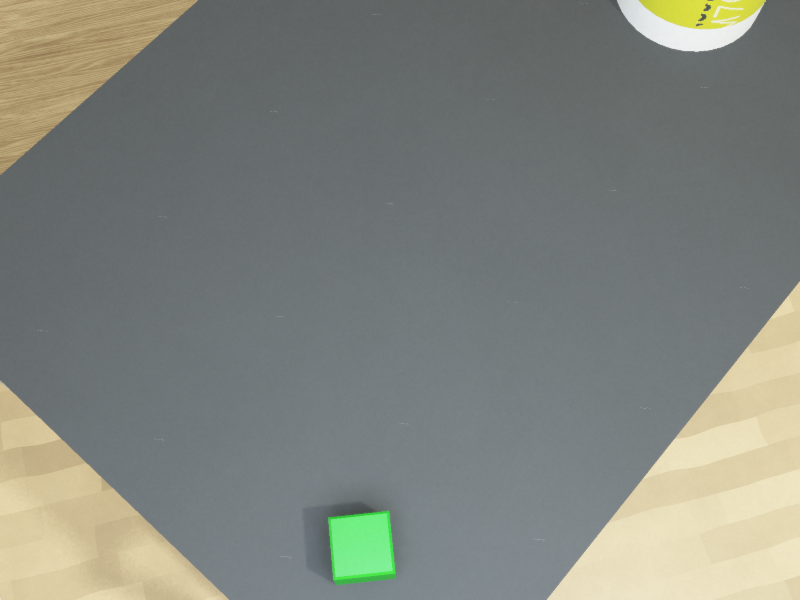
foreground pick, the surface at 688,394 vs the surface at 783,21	The surface at 688,394.
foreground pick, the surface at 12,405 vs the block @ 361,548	The block @ 361,548.
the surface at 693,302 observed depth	379 millimeters.
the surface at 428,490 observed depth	355 millimeters.
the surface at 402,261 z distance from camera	384 millimeters.
